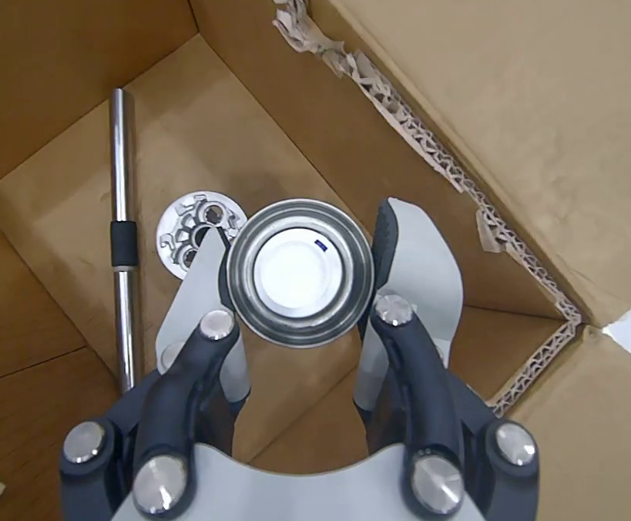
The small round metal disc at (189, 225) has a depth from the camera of 23 centimetres.
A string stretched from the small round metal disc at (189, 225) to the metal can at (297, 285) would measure 15 centimetres.
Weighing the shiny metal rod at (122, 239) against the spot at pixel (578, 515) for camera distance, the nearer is the spot at pixel (578, 515).
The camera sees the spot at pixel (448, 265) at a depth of 10 centimetres.
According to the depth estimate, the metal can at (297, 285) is 11 centimetres from the camera.
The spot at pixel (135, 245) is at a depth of 27 centimetres.
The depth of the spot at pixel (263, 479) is 7 centimetres.
